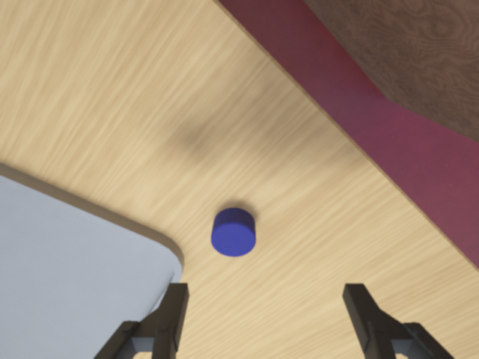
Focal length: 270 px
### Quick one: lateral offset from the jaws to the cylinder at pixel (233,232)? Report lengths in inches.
0.7 inches left.

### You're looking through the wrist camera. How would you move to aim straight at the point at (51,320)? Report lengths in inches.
8.3 inches left, then 5.9 inches down.

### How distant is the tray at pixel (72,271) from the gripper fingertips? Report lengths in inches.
7.8 inches.

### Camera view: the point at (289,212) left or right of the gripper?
Right.

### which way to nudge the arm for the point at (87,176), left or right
Left.

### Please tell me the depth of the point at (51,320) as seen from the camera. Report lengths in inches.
11.0 inches.

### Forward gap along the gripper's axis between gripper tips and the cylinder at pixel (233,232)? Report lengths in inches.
2.4 inches.

